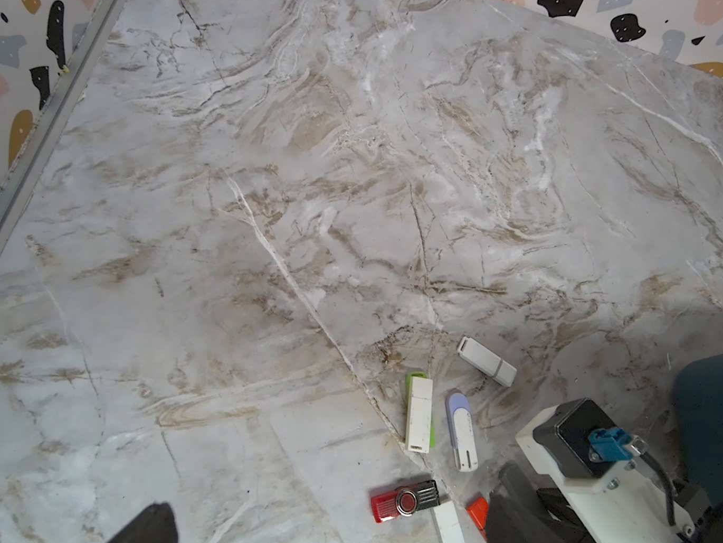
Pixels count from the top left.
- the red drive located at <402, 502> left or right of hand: Right
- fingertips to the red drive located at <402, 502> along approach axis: 12.2 cm
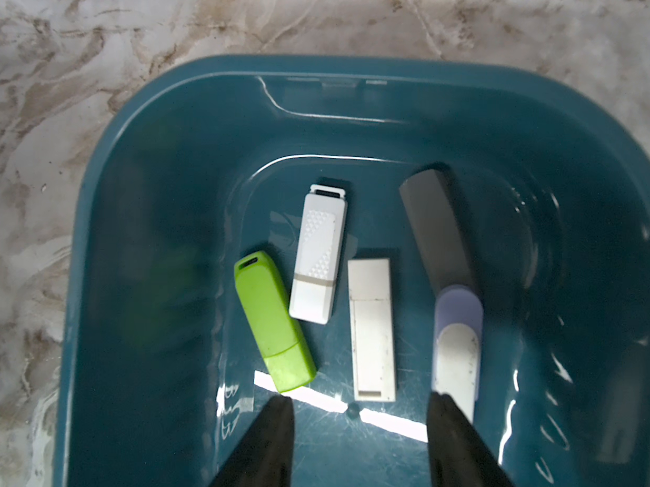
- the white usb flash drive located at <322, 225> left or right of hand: Left
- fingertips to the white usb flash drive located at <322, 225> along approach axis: 7.0 cm
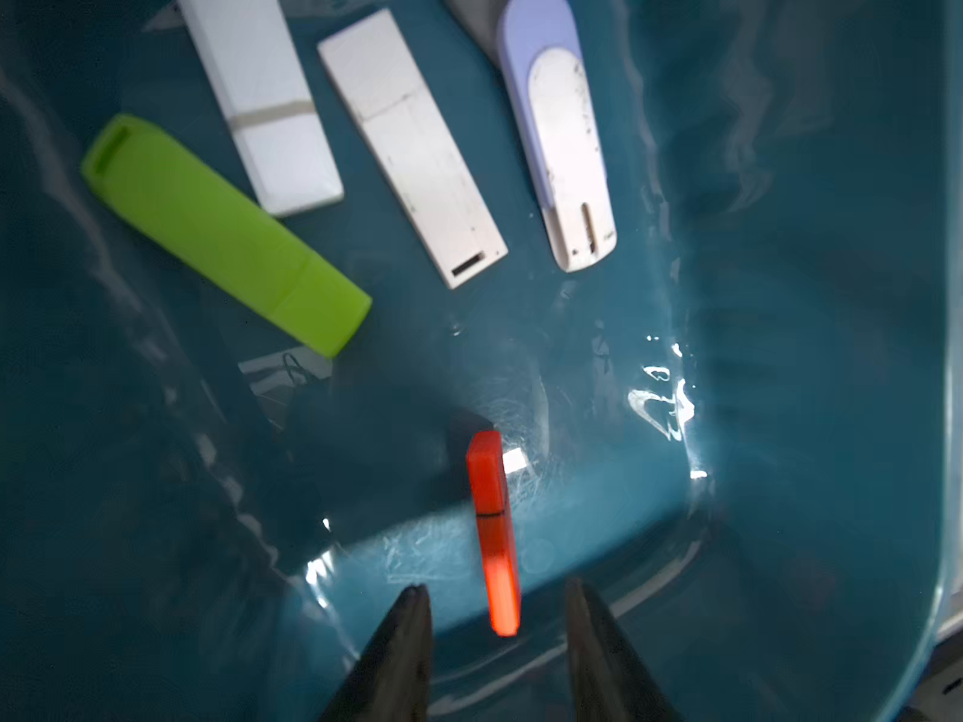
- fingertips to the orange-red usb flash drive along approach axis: 2.3 cm
